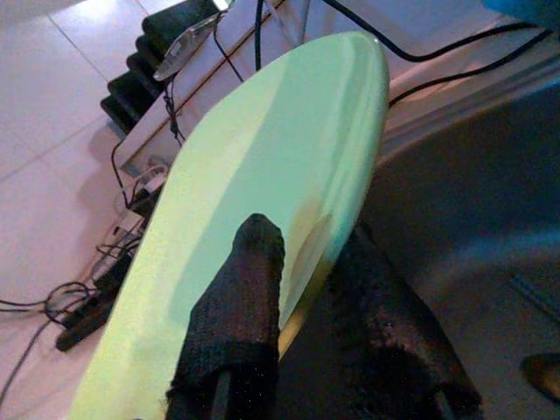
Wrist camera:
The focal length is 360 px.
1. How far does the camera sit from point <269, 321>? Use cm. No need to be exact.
Roughly 6 centimetres.
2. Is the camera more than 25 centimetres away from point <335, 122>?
No.
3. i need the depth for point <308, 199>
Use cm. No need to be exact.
Roughly 14 centimetres.
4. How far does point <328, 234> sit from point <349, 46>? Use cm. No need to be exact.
Roughly 10 centimetres.
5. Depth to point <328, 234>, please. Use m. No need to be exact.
Roughly 0.08 metres.
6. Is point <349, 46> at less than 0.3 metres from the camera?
Yes.
